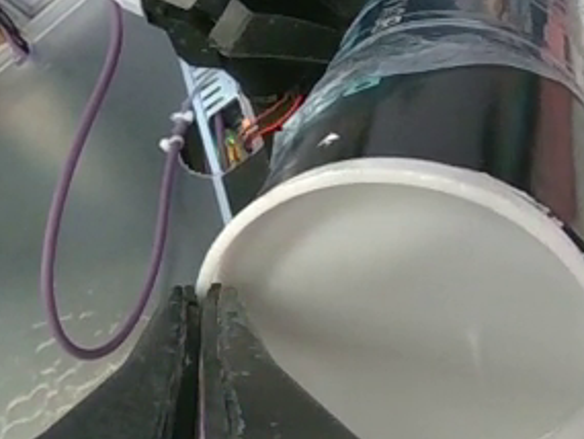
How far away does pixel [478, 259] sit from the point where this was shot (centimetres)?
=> About 13 centimetres.
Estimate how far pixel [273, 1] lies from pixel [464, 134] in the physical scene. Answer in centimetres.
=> About 20 centimetres.
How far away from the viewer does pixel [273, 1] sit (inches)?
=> About 13 inches.
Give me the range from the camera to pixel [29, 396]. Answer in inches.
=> About 25 inches.
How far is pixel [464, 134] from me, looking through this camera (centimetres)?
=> About 14 centimetres.
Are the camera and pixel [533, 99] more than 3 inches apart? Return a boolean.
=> True
